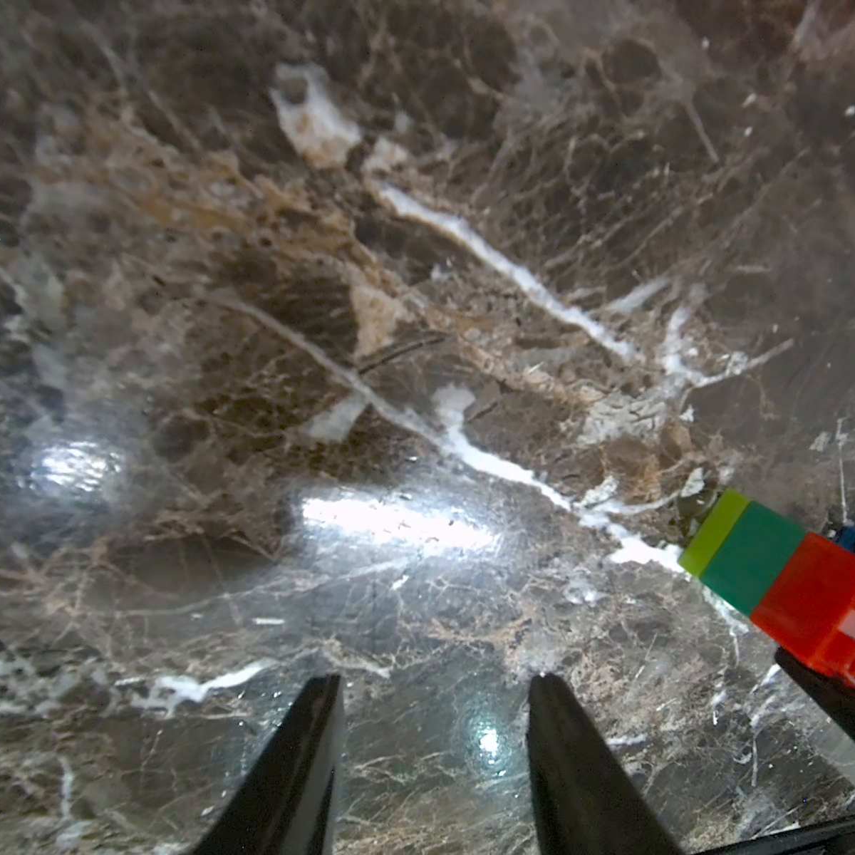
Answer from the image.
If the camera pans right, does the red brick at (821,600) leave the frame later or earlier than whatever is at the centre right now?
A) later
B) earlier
A)
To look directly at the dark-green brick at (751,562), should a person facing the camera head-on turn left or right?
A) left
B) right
A)
